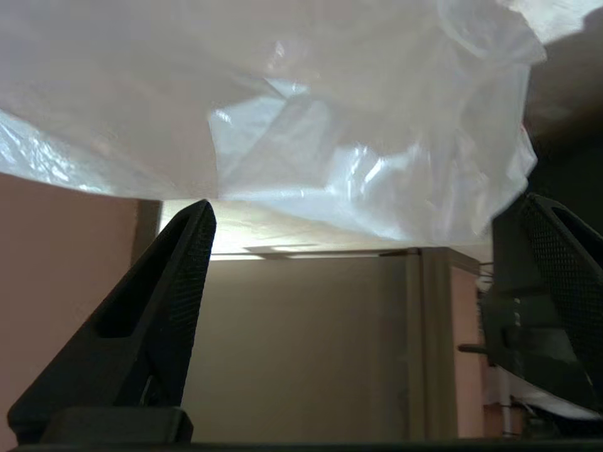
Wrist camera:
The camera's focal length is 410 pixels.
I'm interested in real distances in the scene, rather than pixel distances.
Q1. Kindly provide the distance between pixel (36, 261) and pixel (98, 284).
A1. 5.1 centimetres

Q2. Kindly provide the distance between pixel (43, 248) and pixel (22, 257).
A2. 1.6 centimetres

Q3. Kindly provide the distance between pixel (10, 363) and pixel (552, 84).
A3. 47.0 centimetres

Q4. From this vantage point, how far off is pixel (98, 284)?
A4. 37.4 centimetres

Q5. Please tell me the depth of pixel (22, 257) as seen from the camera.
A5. 33.7 centimetres

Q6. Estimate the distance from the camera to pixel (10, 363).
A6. 32.2 centimetres

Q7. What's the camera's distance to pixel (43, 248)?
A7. 34.9 centimetres

